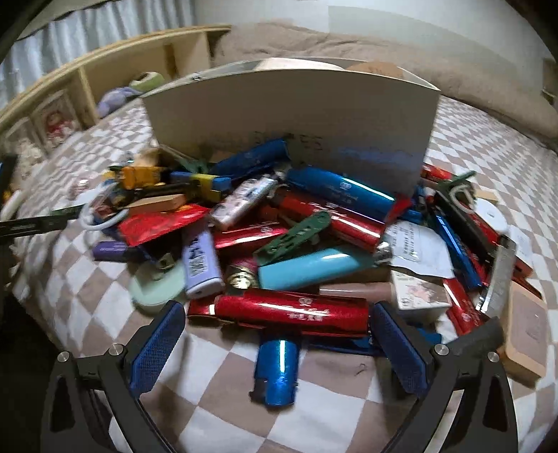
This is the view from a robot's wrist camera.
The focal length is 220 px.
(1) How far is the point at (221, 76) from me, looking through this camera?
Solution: ~15.5 centimeters
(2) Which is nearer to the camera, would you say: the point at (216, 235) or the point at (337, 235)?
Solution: the point at (337, 235)
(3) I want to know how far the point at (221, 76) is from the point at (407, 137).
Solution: ~16.1 centimeters
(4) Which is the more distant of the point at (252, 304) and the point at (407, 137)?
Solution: the point at (407, 137)
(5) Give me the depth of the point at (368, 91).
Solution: ~12.7 centimeters
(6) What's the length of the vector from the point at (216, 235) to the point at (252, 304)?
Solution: ~6.1 centimeters
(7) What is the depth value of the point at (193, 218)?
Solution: ~14.4 centimeters
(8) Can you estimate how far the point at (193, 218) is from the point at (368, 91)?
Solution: ~15.4 centimeters
